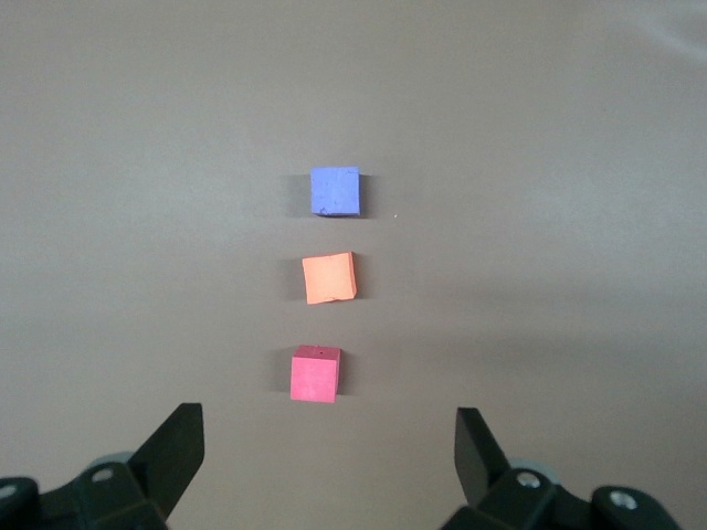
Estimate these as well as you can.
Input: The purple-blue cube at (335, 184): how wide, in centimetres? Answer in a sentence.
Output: The purple-blue cube at (335, 184) has a width of 5.9 centimetres.
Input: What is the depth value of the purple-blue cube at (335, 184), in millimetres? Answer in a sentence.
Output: The purple-blue cube at (335, 184) appears at a camera distance of 547 millimetres.
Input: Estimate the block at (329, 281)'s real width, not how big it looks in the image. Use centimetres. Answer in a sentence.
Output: The real-world width of the block at (329, 281) is close to 6.3 centimetres.
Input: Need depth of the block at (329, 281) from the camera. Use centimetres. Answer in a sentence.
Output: The depth of the block at (329, 281) is 55.6 centimetres.
